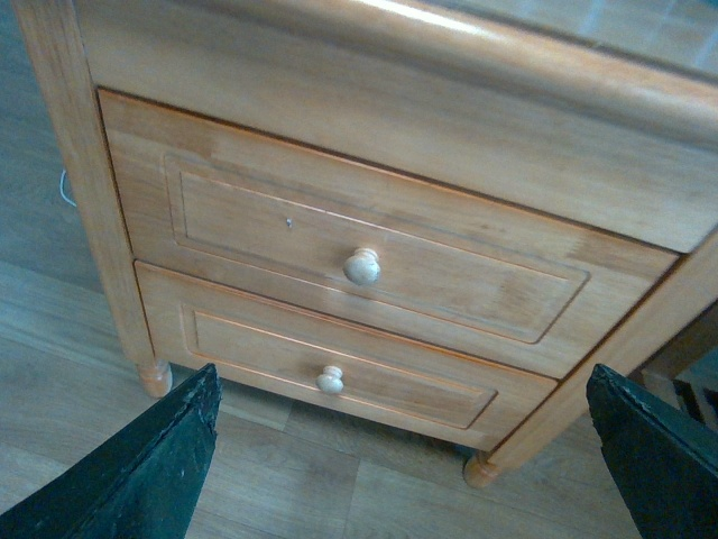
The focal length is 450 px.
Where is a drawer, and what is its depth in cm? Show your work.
Pixel: (270, 345)
Opposite edges: (146, 309), (523, 417)
Span in the image = sqrt((523 - 146)**2 + (417 - 309)**2) = 392 px
Physical span ~ 36.7 cm
Depth = focal length * physical span / span in the image = 450 * 36.7 / 392 = 42.1 cm
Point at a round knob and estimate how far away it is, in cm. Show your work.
Pixel: (362, 270)
Opposite edges: (343, 266), (379, 266)
Span in the image = 379 - 343 = 36 px
Physical span ~ 2.4 cm
Depth = focal length * physical span / span in the image = 450 * 2.4 / 36 = 30.0 cm
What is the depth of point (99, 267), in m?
0.383
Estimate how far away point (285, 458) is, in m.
0.542
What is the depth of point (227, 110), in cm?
25.7
